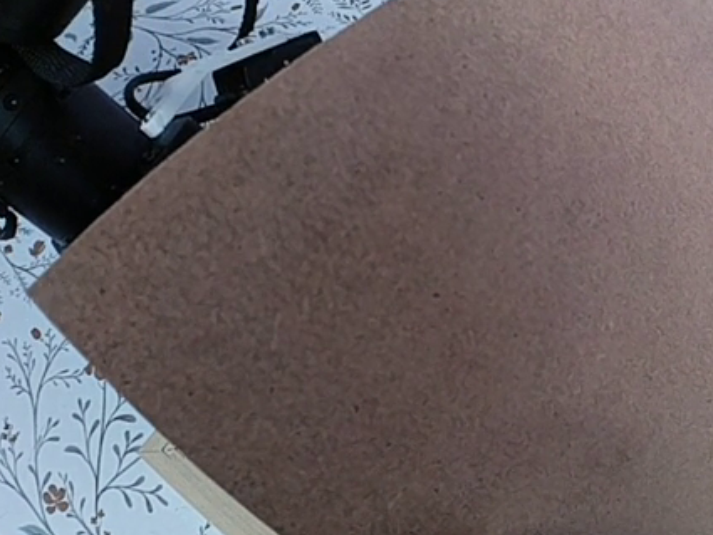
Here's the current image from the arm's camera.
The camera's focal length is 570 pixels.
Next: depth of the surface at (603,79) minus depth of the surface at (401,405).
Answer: 3.1 cm more distance.
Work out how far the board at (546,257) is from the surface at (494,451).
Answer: That's roughly 3.8 cm.
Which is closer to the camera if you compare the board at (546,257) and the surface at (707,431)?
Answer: The board at (546,257) is in front.
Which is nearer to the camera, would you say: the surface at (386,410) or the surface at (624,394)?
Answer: Should be the surface at (386,410).
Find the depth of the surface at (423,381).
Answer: About 8.9 cm from the camera.
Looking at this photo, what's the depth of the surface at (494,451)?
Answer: The surface at (494,451) sits about 9.4 cm away.
